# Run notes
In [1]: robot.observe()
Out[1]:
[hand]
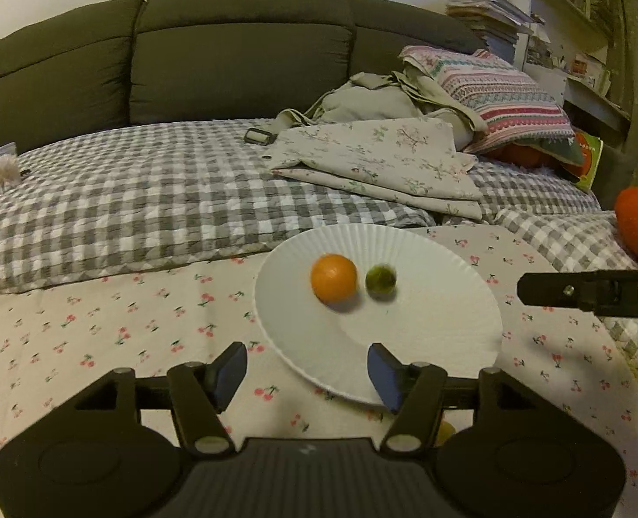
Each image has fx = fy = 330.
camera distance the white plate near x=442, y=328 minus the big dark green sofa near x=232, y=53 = -40.6 centimeters
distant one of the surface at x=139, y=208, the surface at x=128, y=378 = the surface at x=139, y=208
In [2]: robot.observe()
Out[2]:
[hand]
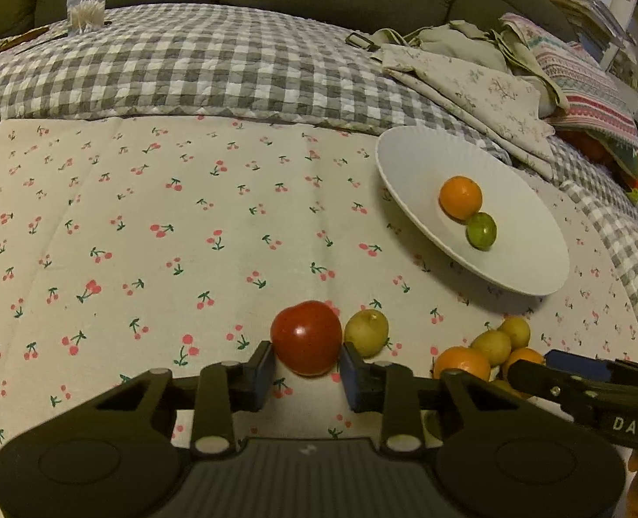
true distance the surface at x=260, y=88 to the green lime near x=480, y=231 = 26.0 centimeters
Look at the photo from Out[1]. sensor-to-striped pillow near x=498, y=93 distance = 53.8 centimeters
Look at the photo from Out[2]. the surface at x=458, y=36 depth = 55.8 centimeters
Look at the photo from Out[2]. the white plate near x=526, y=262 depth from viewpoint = 25.9 centimeters
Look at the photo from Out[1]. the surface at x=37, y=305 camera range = 25.7 centimeters
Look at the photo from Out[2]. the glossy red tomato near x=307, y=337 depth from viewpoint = 14.7 centimeters
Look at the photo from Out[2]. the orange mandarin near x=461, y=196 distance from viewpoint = 27.2 centimeters
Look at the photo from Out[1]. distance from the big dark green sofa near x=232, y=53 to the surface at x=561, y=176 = 88.2 centimeters
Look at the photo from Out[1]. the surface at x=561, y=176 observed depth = 64.0 centimeters
